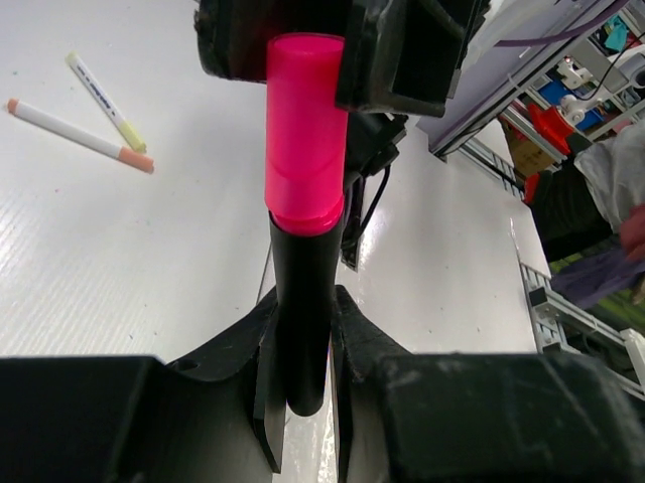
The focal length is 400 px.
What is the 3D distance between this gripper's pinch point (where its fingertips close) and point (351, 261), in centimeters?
35.7

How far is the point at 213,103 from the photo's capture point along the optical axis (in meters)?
0.494

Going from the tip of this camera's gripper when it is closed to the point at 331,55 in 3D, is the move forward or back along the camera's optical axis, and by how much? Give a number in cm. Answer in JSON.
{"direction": "back", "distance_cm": 8.7}

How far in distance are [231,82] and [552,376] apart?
1.886ft

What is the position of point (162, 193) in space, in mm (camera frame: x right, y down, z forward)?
(-160, -53, 388)

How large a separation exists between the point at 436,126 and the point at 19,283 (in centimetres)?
72.0

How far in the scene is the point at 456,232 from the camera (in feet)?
2.272

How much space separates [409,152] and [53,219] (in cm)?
58.7

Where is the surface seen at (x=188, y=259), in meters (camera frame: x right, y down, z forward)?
(-0.128, 0.011, 0.370)

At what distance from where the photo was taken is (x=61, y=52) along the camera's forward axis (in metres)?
0.401

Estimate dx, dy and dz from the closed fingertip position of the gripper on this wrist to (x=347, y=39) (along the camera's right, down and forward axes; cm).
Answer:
(0.9, -4.9, -8.7)

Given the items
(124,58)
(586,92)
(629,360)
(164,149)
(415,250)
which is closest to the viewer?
(164,149)

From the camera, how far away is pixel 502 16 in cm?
36.2

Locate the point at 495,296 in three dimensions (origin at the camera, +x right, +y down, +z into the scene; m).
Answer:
(0.287, 0.083, 0.663)

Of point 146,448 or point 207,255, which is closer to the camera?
point 146,448

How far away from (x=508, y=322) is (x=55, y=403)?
2.304ft

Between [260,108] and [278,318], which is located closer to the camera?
[278,318]

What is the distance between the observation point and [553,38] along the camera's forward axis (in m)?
0.582

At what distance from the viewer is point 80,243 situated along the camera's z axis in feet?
1.052

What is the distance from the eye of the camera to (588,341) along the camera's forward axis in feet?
2.441

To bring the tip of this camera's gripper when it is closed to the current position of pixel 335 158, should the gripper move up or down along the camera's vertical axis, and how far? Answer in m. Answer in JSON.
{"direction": "up", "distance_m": 0.034}

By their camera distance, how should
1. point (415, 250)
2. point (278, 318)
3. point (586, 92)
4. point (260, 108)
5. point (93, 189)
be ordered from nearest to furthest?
point (278, 318), point (93, 189), point (260, 108), point (415, 250), point (586, 92)

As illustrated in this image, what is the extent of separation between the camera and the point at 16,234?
297 mm

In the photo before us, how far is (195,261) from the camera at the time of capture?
373mm

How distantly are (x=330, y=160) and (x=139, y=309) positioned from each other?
296mm

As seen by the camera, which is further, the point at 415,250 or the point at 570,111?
the point at 570,111
